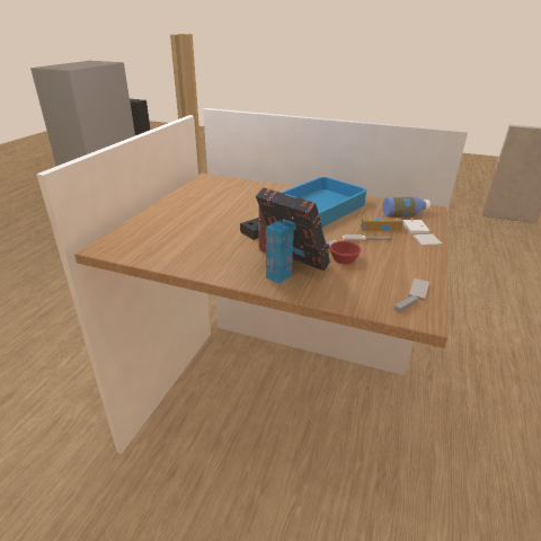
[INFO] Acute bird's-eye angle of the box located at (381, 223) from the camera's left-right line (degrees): 1
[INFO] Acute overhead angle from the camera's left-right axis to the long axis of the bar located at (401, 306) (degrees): 38
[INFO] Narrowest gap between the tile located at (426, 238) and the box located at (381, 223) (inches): 1.6
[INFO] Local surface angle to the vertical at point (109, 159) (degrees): 0
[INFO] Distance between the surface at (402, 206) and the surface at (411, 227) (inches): 3.6
